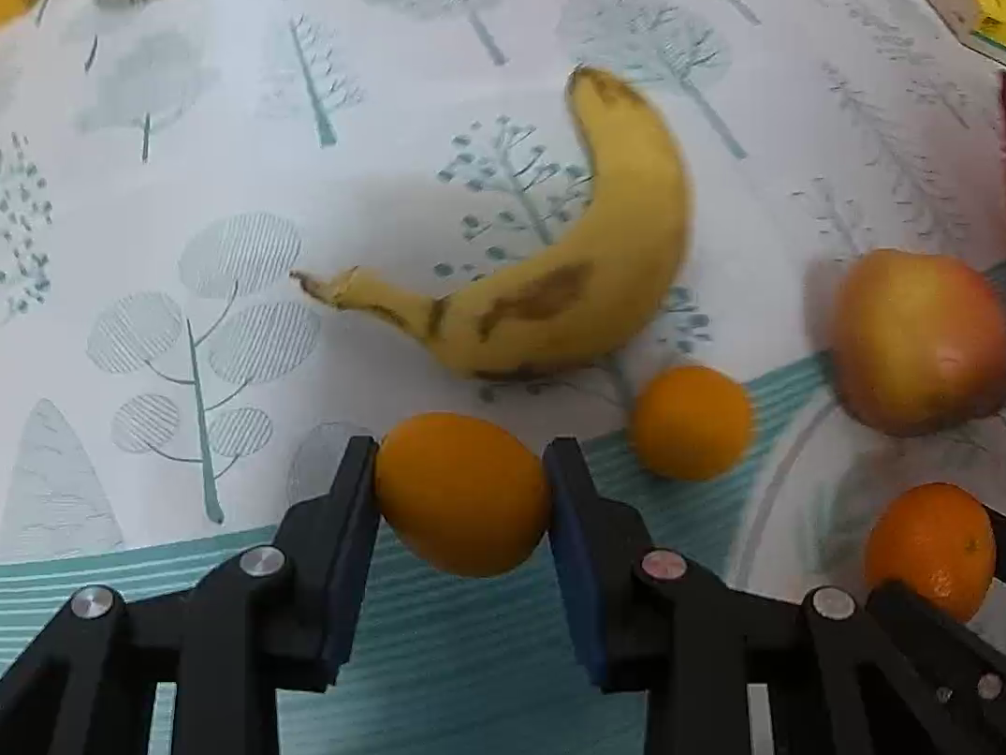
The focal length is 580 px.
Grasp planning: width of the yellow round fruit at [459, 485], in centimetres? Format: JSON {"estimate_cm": 3.6}
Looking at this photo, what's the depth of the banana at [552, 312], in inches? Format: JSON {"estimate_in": 6.0}
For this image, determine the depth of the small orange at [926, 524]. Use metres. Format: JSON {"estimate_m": 0.114}
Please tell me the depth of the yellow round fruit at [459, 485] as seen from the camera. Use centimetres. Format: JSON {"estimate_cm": 10.0}
